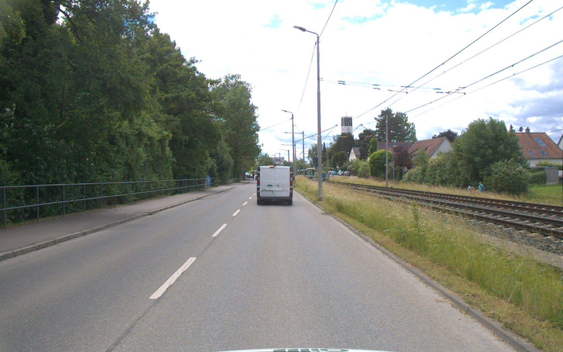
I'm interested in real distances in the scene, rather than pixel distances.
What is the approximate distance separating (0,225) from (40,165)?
131 inches

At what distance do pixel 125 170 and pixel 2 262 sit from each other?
17.4 m

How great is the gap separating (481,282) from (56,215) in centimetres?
1586

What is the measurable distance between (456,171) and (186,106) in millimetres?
30546

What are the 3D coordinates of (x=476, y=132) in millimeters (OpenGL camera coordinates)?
(18982, 3857, -47100)

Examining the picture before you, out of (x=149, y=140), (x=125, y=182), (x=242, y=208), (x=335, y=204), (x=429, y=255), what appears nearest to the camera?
(x=429, y=255)

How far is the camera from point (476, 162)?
1949 inches

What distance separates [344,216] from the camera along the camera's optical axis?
1719 centimetres

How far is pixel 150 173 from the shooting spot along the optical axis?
30385 mm

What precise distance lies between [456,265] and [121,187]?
20.7 metres

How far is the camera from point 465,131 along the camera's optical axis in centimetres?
5105

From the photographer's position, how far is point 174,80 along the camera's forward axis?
48.1m

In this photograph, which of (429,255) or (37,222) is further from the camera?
(37,222)

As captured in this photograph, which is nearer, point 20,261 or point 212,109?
point 20,261

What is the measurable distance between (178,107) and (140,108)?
25.7 metres

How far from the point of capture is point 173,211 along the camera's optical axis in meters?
21.9

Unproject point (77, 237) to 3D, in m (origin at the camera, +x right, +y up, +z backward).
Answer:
(-5.49, -1.61, -12.45)

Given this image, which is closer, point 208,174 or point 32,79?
point 32,79

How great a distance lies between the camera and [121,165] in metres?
25.0

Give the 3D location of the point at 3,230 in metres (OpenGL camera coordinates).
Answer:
(-7.95, -1.54, -13.31)

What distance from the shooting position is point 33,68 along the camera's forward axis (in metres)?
16.4

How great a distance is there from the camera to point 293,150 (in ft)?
191

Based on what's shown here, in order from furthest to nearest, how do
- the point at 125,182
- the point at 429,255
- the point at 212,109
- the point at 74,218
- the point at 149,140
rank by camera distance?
the point at 212,109 > the point at 149,140 > the point at 125,182 > the point at 74,218 > the point at 429,255
